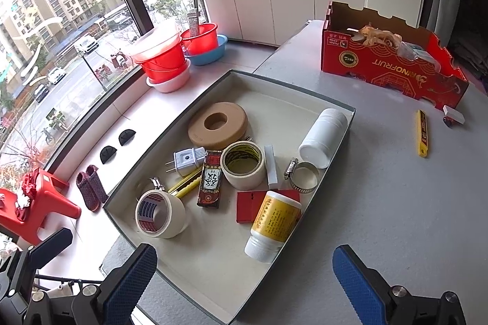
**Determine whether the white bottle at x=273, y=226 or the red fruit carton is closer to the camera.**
white bottle

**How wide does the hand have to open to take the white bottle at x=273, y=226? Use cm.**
3.3

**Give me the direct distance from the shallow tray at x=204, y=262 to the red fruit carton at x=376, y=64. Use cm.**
39.5

